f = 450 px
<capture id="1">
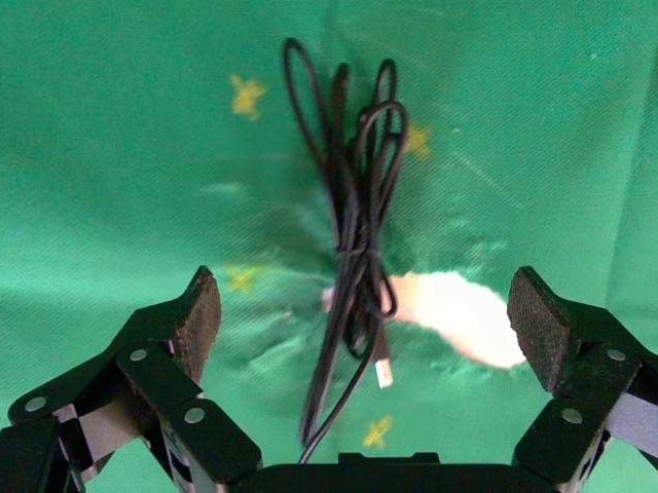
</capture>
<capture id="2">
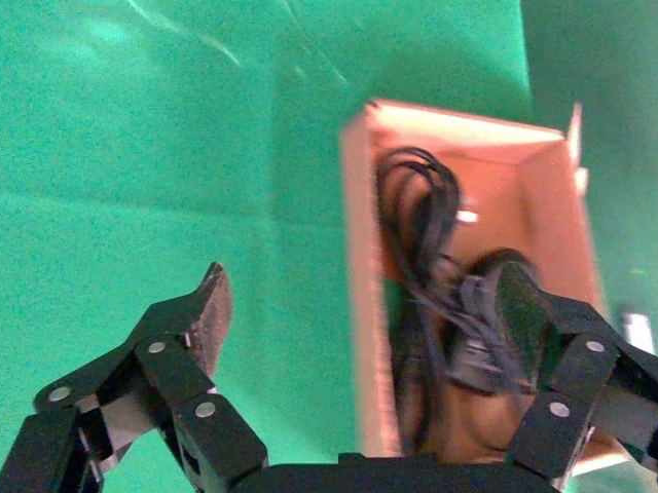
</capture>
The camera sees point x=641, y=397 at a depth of 9cm.
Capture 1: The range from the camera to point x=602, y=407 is 8cm.
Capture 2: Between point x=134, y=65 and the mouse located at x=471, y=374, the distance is 31cm.
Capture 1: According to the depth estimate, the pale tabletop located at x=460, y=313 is 19cm from the camera.
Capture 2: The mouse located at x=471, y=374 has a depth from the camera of 32cm.
